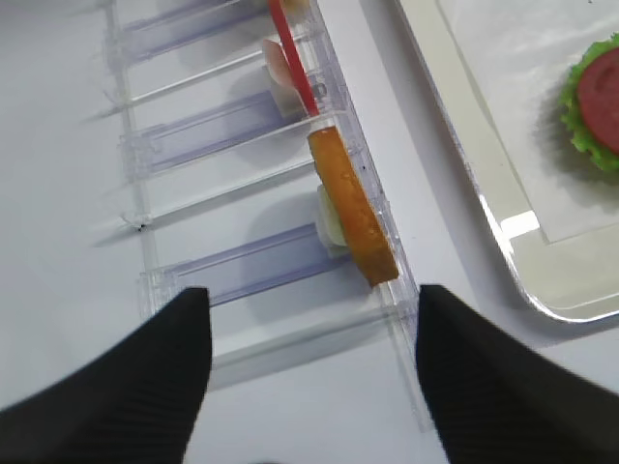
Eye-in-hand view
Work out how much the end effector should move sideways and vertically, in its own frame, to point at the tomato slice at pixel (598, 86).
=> right 17.6 cm, then up 3.4 cm
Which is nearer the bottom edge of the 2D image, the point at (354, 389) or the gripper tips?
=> the point at (354, 389)
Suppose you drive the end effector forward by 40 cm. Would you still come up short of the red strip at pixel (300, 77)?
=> no
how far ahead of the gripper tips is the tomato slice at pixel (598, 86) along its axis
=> 19.4 cm
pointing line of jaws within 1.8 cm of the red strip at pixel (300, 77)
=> no
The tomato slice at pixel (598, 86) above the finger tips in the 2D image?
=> yes
